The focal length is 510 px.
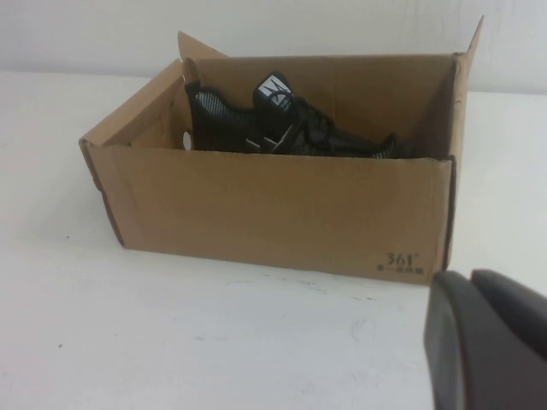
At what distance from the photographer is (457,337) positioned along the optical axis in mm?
94

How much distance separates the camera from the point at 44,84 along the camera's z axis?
1007 millimetres

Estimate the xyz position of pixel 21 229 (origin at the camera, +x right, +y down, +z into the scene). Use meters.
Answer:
(-0.279, 0.021, 0.592)

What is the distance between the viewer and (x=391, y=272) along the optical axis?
44.1 cm

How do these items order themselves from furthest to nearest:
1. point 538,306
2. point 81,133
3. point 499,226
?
point 81,133 > point 499,226 > point 538,306

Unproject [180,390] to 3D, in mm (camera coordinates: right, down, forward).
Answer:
(-64, 134, 386)

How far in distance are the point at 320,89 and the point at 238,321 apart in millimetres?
289

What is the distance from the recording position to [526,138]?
0.620 metres

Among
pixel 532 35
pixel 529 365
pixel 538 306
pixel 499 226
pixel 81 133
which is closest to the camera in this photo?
pixel 529 365

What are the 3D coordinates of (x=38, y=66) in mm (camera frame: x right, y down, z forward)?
(-475, -303, 1085)

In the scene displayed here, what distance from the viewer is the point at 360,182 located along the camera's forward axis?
39.2 centimetres

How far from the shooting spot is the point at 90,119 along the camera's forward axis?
838 millimetres

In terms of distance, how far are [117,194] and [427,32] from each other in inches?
19.42

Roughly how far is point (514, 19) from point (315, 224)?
45.1cm

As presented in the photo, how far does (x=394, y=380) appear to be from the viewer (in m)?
0.371

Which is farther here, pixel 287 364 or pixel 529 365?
pixel 287 364

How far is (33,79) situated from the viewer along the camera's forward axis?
1041 millimetres

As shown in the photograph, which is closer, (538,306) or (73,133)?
(538,306)

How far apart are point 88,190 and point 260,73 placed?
25.8cm

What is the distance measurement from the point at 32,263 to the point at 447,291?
51.6cm

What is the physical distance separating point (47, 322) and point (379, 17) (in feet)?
1.921

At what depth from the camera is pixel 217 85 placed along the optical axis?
0.620 metres

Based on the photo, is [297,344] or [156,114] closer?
[297,344]
